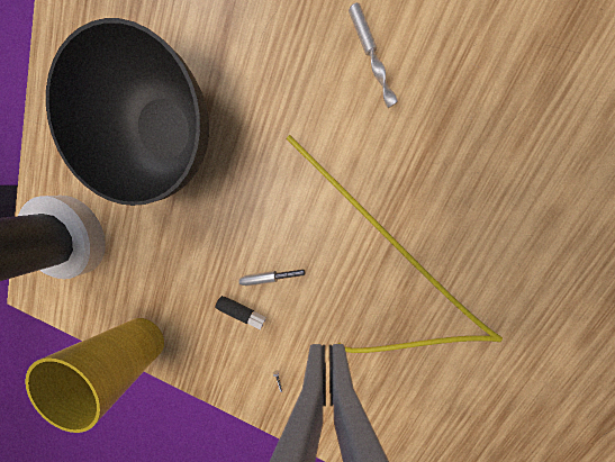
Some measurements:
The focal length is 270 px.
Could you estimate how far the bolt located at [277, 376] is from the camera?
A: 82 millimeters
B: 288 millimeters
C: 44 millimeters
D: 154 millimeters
B
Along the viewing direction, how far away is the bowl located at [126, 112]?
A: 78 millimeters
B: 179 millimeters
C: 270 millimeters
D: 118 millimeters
C
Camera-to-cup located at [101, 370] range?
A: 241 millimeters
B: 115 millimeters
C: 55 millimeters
A
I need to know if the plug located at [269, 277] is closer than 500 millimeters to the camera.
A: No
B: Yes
B
